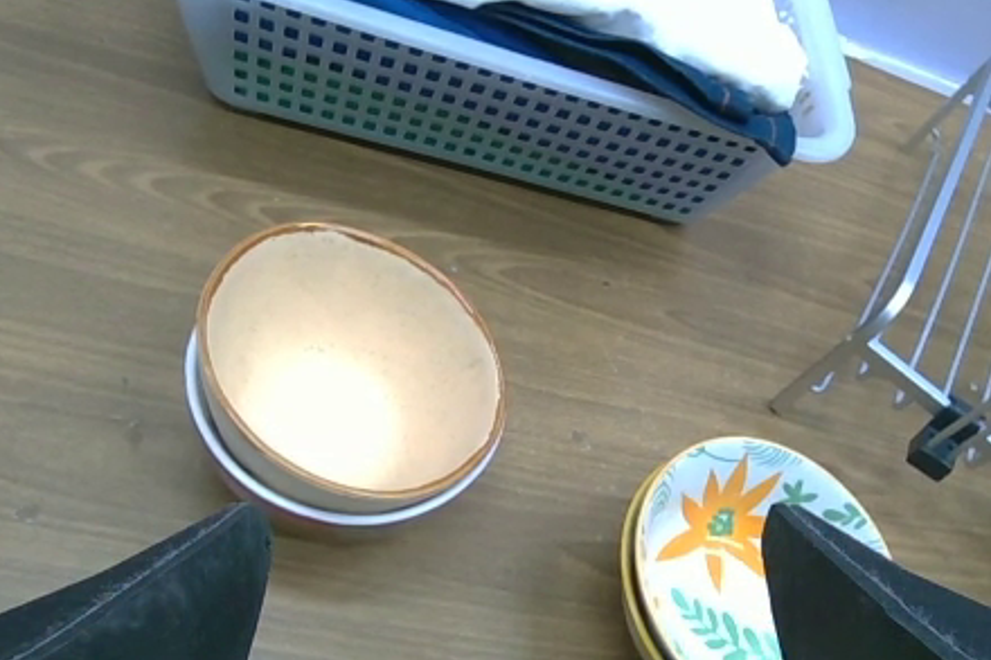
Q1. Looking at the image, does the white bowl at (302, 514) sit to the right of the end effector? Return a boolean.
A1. false

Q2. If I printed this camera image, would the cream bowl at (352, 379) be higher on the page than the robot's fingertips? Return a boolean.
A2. true

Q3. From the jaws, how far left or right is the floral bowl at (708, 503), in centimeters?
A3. 7.5 centimetres to the right

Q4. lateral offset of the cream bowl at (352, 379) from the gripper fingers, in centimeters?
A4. 7.4 centimetres to the left

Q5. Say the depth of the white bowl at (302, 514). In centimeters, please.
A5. 29.1 centimetres

